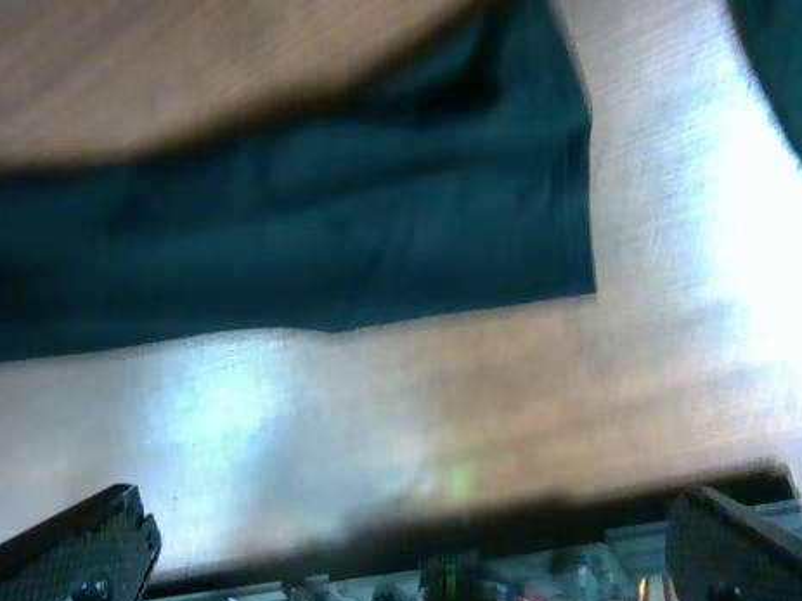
- the black cloth at column 385, row 210 lateral position vs fingertips (cm; use signs: + is left): 1.1
- Image-frame vertical shift to point the fingers at the black cloth at column 385, row 210: up
- end effector to the black cloth at column 385, row 210 axial (cm): 15.4
